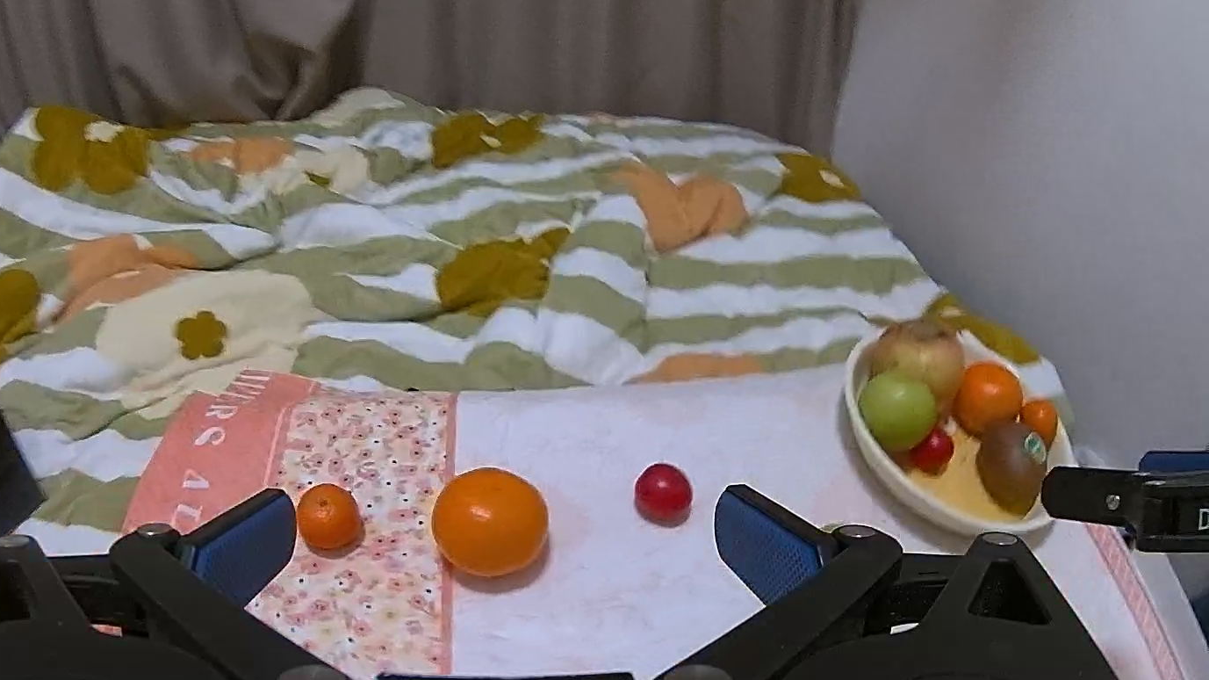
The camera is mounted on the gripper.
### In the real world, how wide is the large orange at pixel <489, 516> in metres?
Around 0.058 m, I'd say.

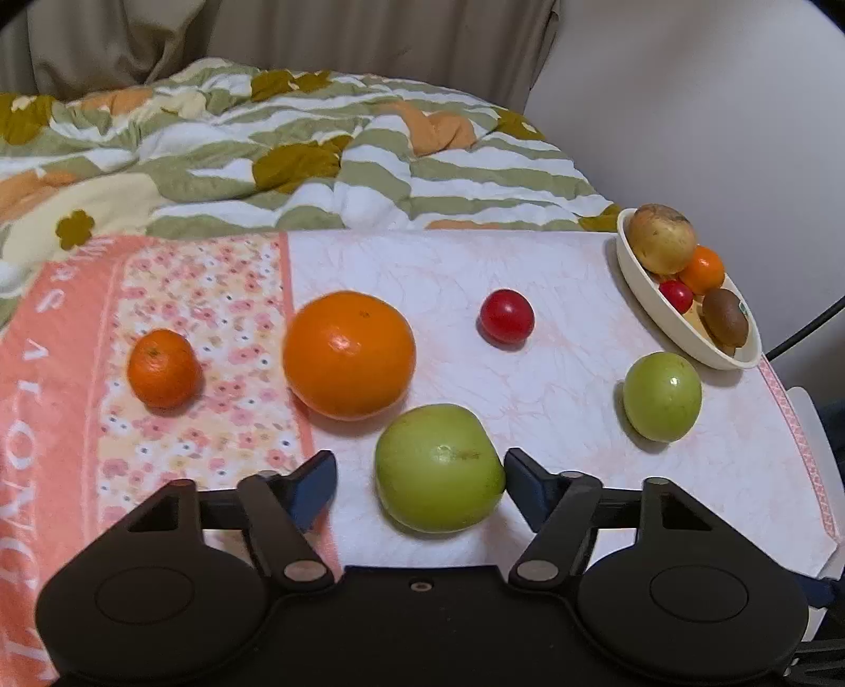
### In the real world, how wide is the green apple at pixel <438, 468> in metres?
Around 0.045 m, I'd say.

